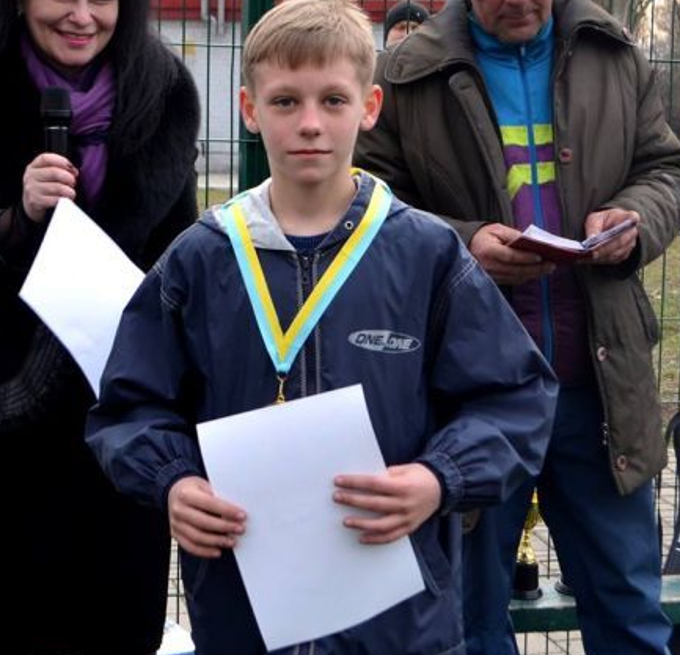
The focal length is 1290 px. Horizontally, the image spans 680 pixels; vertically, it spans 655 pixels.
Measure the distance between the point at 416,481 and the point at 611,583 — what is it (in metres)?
1.28

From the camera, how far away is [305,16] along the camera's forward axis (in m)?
2.16

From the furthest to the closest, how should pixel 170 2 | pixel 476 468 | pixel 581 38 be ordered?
pixel 170 2, pixel 581 38, pixel 476 468

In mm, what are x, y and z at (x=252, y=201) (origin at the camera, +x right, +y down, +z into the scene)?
(-155, -221, 2261)

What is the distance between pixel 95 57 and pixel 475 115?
0.87 metres

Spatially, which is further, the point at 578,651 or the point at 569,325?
the point at 578,651

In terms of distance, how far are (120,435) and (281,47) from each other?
706 mm

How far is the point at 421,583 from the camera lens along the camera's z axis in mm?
2154

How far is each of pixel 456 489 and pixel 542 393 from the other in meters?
0.26

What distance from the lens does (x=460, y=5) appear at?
3.08m

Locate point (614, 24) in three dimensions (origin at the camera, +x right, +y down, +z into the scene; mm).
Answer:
(655, -722, 3032)

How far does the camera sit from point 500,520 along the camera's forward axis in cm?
316

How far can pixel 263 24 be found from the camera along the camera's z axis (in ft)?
7.21

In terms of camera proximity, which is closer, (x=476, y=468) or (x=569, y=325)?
(x=476, y=468)

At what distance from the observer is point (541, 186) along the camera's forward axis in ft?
9.90

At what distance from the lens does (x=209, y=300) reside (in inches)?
86.3

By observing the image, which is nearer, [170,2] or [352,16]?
[352,16]

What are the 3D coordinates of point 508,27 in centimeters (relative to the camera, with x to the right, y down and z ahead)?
(39, -70, 296)

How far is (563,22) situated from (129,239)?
45.3 inches

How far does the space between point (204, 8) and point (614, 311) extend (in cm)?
146

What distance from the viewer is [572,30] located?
9.76ft

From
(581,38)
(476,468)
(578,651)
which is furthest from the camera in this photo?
(578,651)

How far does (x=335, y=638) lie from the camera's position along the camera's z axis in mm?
2178
